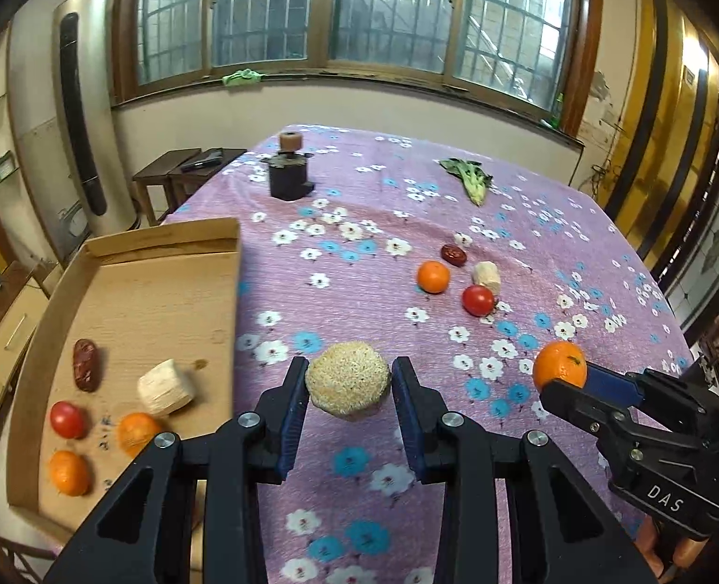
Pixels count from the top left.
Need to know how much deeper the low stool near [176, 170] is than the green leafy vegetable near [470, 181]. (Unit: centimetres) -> Around 62.1 cm.
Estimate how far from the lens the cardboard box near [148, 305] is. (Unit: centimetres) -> Around 21.6 cm.
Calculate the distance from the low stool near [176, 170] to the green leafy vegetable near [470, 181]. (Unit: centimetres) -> Around 129.1 cm.
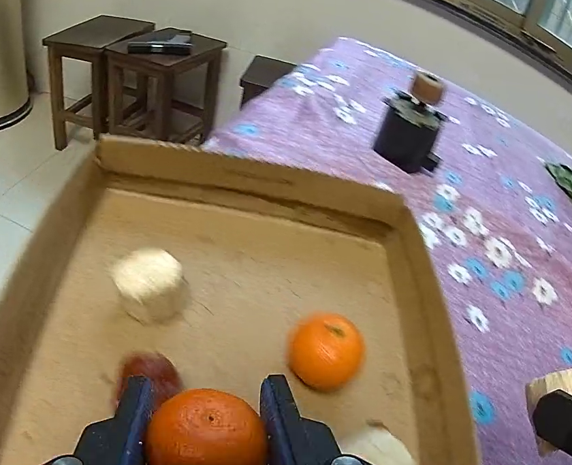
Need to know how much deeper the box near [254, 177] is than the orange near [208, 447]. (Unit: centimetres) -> Around 16.7 cm.
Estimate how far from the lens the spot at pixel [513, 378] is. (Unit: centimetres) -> Around 24.7 cm.
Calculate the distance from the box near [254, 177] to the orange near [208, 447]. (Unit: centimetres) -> Around 18.7 cm.
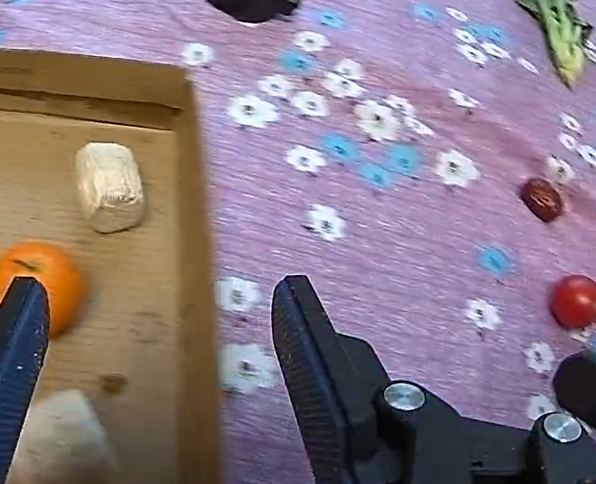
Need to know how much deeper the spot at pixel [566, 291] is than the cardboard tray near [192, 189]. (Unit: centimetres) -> Around 5.8 cm.
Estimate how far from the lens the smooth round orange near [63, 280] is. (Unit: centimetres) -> Around 18.5 cm.
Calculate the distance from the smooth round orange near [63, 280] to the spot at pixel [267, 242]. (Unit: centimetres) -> Around 10.8 cm.
